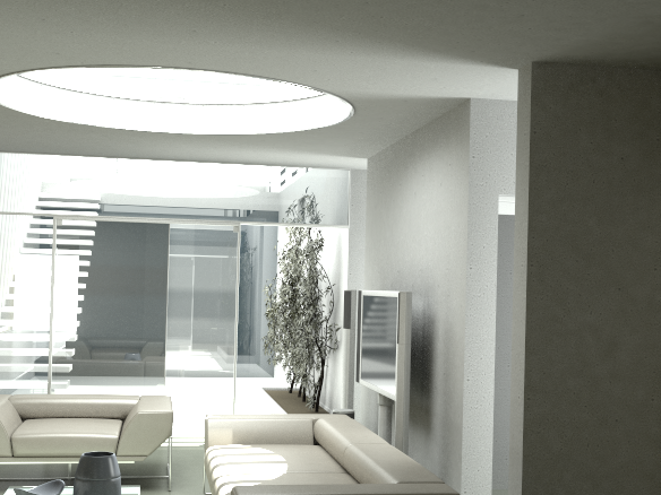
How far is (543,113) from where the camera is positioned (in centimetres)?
528

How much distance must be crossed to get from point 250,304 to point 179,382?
6318 millimetres

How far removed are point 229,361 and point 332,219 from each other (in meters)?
1.76

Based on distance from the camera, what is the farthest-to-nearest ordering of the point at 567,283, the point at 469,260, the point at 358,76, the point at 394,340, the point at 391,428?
the point at 391,428, the point at 394,340, the point at 469,260, the point at 358,76, the point at 567,283

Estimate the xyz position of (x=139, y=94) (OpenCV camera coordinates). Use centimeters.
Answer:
(-151, -121, 800)

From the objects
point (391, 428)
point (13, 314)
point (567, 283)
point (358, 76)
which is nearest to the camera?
point (567, 283)

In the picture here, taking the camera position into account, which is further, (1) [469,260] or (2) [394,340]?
(2) [394,340]

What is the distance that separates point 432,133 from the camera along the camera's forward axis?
282 inches

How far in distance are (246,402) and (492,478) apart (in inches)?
259

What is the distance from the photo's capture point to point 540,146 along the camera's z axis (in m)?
5.28

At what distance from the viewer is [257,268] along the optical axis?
16.2 m

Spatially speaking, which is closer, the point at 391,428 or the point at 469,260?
the point at 469,260

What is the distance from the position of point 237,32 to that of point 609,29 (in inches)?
68.9

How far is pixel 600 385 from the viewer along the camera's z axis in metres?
5.29

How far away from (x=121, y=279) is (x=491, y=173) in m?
4.66

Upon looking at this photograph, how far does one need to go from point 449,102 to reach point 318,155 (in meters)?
2.92

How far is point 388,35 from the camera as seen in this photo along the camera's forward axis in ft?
15.9

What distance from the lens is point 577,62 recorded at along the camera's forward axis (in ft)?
17.3

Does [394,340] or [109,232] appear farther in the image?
[109,232]

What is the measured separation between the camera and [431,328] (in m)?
7.01

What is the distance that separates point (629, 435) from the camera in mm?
5308

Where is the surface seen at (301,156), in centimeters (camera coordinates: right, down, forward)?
(-27, -85, 939)

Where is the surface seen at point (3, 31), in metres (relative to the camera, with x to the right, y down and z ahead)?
(-1.60, -1.06, 4.98)
